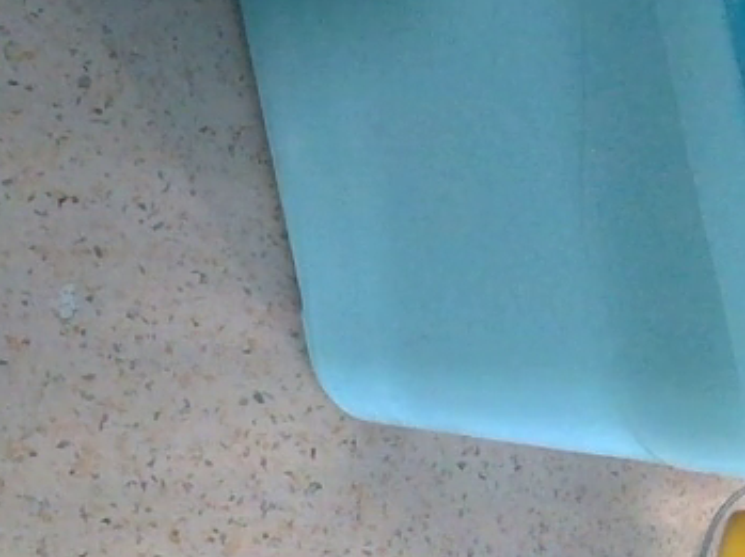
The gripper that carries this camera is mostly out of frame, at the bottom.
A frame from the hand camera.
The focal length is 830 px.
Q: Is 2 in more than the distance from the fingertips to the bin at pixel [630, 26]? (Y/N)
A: N
